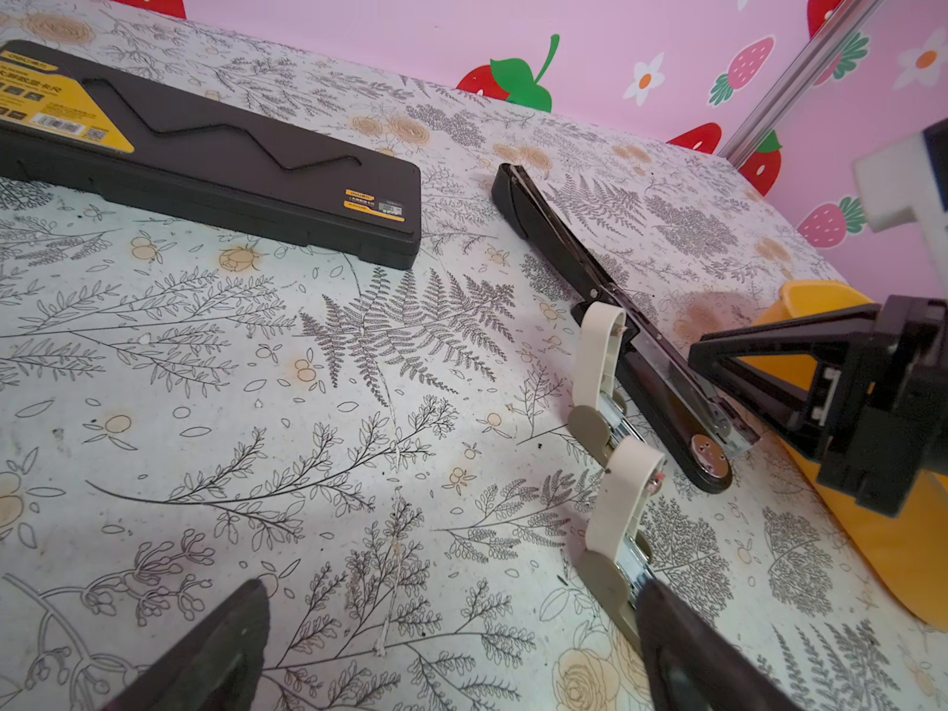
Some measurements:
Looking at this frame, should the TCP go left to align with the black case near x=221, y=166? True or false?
true
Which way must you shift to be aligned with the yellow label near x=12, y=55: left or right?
left
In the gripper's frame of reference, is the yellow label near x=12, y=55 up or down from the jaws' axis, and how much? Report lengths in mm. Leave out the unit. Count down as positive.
-138
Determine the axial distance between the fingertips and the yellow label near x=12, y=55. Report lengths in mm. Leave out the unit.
217
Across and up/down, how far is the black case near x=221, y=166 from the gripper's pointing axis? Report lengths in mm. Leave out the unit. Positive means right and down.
-134, -84
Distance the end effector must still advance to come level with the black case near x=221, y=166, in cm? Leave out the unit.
19.9
